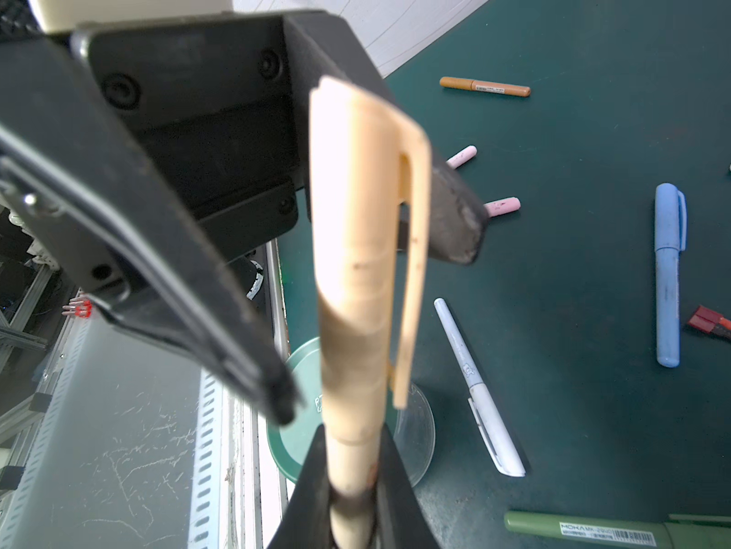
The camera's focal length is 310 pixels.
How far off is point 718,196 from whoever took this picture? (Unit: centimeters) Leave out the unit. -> 24.4
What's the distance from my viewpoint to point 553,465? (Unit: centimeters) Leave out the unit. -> 21.3
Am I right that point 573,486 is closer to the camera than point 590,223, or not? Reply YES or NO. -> YES.
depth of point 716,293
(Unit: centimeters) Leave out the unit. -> 21.8
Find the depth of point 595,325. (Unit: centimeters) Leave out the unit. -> 24.0
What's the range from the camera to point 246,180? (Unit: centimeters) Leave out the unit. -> 10.7
